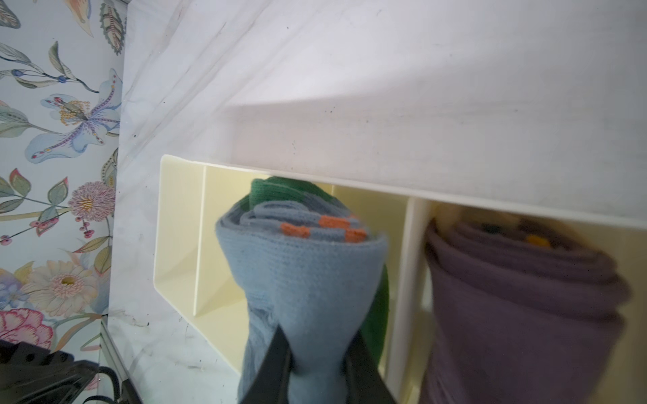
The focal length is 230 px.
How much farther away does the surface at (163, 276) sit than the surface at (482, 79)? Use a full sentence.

Seen from the camera, the surface at (163, 276) lies further off than the surface at (482, 79) by about 89 millimetres.

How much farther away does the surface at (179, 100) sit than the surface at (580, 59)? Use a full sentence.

Seen from the camera, the surface at (179, 100) lies further off than the surface at (580, 59) by about 236 millimetres.

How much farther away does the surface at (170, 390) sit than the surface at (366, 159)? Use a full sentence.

Seen from the camera, the surface at (170, 390) lies further off than the surface at (366, 159) by about 183 millimetres.

